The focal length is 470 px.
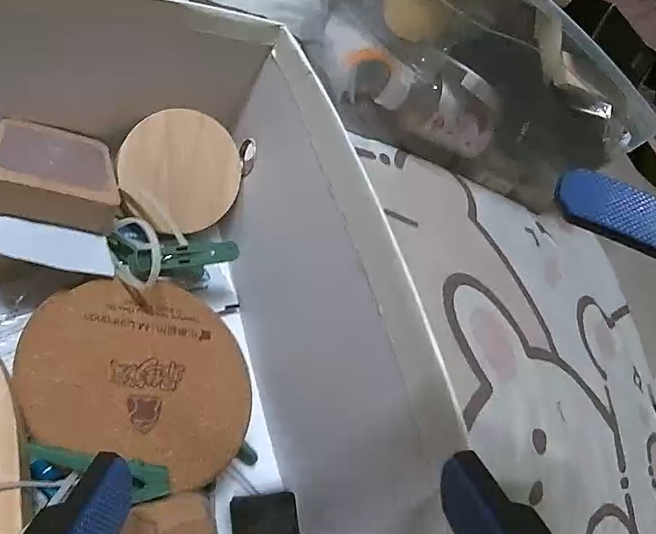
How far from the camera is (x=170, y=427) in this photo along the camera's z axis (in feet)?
0.550

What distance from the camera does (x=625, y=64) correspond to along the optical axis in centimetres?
36.7

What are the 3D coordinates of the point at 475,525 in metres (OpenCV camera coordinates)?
(0.033, 0.053, 0.086)

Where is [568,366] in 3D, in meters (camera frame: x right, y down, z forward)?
(0.230, 0.086, 0.399)

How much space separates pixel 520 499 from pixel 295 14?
520 millimetres

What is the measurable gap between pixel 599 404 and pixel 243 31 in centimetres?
43.6

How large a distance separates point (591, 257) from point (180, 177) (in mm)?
538

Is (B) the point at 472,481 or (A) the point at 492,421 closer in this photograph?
(B) the point at 472,481

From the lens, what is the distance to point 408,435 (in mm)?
145

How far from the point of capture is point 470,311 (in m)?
0.362

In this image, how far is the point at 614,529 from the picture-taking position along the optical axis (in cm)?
31.7

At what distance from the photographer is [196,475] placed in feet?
0.531

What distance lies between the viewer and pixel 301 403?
19.8 centimetres

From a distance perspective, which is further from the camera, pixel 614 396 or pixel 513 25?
pixel 614 396

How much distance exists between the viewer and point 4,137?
0.588ft

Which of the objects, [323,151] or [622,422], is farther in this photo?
[622,422]

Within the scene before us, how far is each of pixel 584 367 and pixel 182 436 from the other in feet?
1.308

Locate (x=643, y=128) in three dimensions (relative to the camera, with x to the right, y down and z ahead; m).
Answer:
(0.358, -0.168, 0.432)

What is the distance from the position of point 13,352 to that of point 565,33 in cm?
43.3

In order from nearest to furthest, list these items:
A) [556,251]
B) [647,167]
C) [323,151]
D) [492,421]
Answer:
1. [323,151]
2. [492,421]
3. [556,251]
4. [647,167]

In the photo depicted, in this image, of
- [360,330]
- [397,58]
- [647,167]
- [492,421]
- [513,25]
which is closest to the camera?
[360,330]

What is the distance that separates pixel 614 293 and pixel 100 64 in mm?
616

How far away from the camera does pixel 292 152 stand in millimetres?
213
